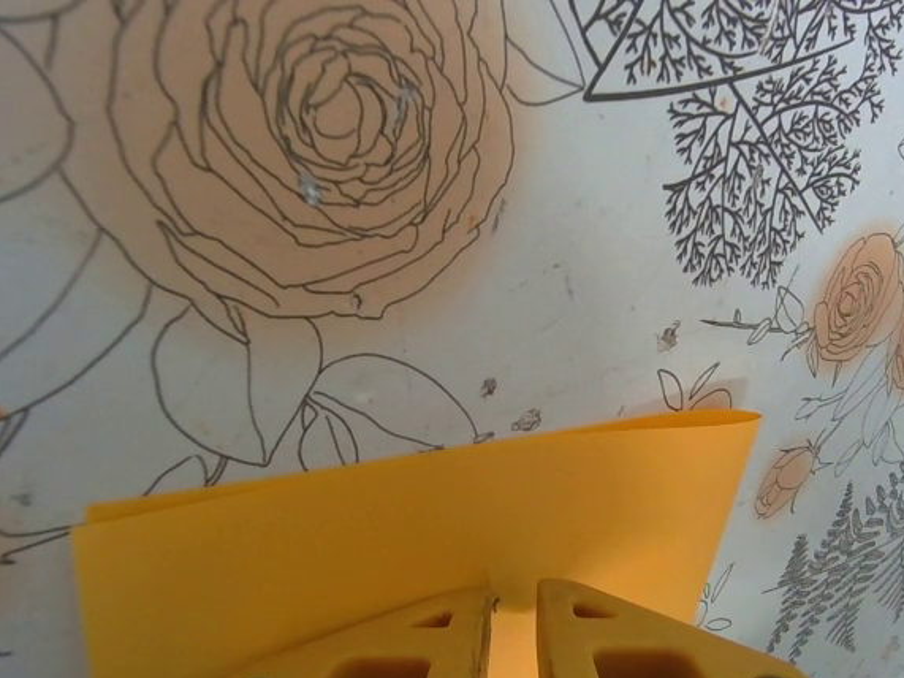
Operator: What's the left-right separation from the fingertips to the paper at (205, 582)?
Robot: left by 32mm
